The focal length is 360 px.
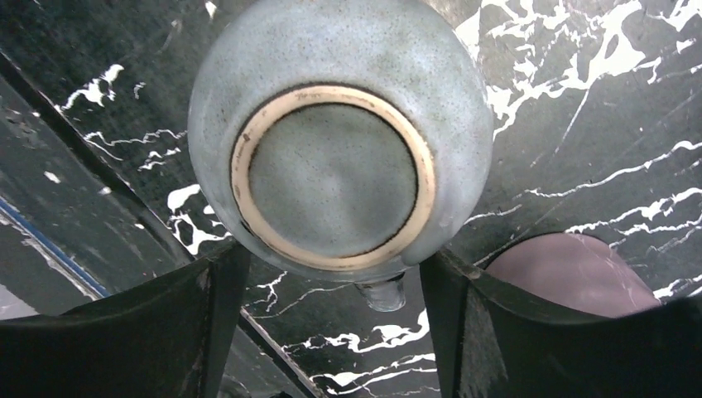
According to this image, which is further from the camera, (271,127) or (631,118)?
(631,118)

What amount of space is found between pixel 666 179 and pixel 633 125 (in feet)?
0.126

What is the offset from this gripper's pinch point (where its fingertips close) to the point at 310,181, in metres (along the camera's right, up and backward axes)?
(-0.002, 0.023, 0.059)

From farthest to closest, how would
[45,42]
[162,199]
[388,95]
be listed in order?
1. [162,199]
2. [45,42]
3. [388,95]

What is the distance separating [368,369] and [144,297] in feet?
0.709

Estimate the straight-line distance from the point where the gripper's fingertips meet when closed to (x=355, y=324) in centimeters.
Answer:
11.3

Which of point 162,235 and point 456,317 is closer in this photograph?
point 456,317

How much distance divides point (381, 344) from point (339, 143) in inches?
7.87

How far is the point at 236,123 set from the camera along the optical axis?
0.283 feet

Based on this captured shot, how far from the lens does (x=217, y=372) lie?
0.372 ft

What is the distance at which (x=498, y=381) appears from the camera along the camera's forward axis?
0.071 meters

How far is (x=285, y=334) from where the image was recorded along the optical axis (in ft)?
0.818

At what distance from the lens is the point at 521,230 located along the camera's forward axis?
0.199 m

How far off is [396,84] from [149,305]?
73mm

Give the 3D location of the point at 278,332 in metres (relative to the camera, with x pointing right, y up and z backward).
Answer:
(-0.051, -0.090, -0.248)

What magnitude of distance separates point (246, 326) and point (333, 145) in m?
0.203

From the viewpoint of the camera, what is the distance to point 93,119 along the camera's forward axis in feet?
0.581

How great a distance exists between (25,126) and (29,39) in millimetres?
48

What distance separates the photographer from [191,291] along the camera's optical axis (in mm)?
95

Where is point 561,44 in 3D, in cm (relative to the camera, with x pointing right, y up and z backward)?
(8.9, 6.7, -15.1)

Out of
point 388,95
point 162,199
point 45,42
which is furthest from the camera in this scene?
point 162,199

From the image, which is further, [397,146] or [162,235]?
[162,235]

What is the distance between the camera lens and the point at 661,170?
17.7 centimetres

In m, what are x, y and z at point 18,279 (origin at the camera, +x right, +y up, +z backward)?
(-0.217, -0.050, -0.232)

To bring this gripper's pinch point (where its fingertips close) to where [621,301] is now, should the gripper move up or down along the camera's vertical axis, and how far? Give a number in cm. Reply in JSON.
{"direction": "down", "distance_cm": 2.5}

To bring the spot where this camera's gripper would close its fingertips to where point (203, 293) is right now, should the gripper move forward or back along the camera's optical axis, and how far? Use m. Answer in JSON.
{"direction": "back", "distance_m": 0.048}

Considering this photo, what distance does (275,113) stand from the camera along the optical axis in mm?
83
